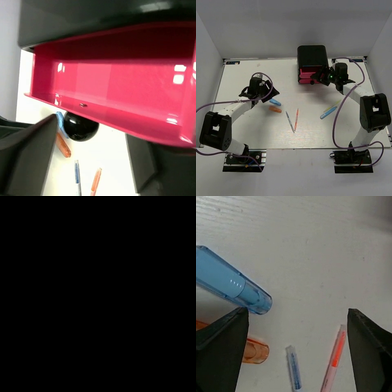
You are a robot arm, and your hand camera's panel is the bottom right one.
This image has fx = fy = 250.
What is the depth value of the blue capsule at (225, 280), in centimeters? 20.0 cm.
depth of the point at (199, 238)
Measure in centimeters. 19.4 cm.
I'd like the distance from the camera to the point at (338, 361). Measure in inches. 12.5 in.
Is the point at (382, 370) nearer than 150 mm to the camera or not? Yes.
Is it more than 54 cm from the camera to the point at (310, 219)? No.
